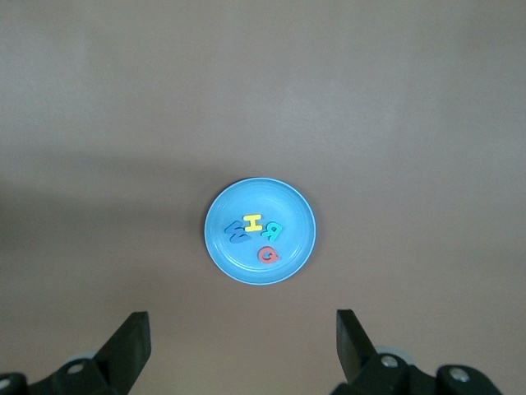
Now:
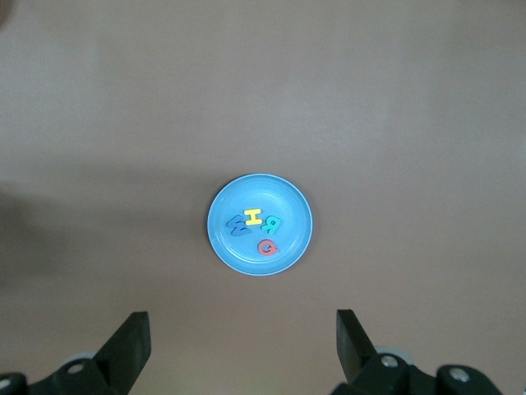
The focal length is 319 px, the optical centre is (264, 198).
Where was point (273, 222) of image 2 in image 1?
[274, 228]
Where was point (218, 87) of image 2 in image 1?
[215, 85]
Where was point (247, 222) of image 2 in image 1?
[247, 228]
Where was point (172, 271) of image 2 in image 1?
[167, 280]
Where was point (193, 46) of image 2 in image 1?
[189, 41]
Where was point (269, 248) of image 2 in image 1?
[269, 255]
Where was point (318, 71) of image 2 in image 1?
[323, 68]
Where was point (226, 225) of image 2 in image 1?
[224, 231]
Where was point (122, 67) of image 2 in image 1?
[113, 63]
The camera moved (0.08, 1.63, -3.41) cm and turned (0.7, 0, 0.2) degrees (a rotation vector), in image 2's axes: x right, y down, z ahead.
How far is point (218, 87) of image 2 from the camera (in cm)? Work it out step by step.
Match in image 1: (215, 85)
Lens distortion: small
Corrected for the turn = (215, 85) rotated by (-0.7, 0, -0.2) degrees = (215, 90)
Shift in x = 215 − 218 = -3 px, too small to triangulate
Estimated depth ≈ 57.6 cm
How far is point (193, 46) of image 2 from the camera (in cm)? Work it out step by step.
Match in image 1: (189, 41)
Lens distortion: small
Corrected for the turn = (189, 41) rotated by (-0.7, 0, -0.2) degrees = (189, 46)
Shift in x = 189 − 193 = -4 px, too small to triangulate
Estimated depth ≈ 56.3 cm
